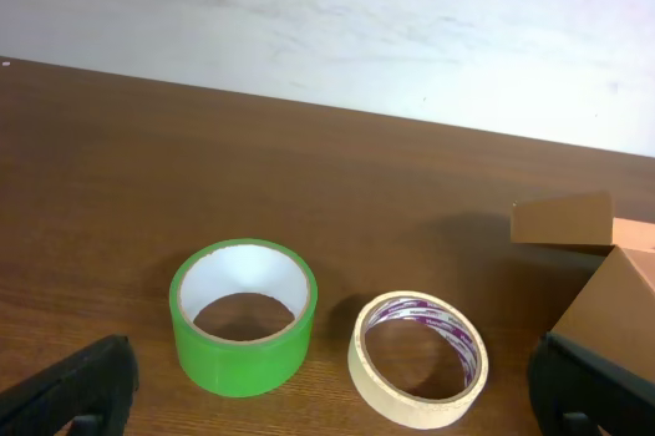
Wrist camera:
> Would a robot be mistaken if it reported that the cream tape roll at (420, 356) appears right of the green tape roll at (242, 314) in the camera image?
No.
> From the camera's view, which side of the green tape roll at (242, 314) faces away from the cream tape roll at (420, 356), left or right, so a sideways reach there won't hit the cream tape roll at (420, 356)?
Left.
